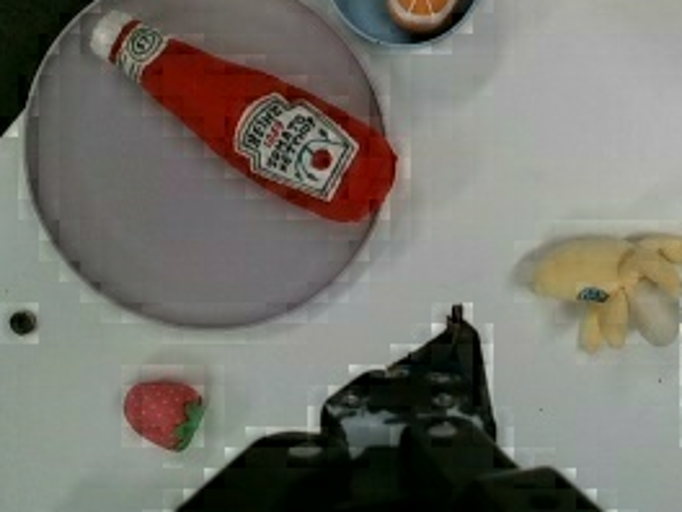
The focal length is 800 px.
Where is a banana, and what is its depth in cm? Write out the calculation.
Pixel: (616, 283)
Edges: (622, 241), (622, 345)
Apparent size = 345 - 241 = 104 px
Real size ~ 7.5 cm
Distance = focal length * real size / apparent size = 800 * 7.5 / 104 = 57.7 cm
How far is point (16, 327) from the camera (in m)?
0.584
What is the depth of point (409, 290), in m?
0.580
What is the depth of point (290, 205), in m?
0.581
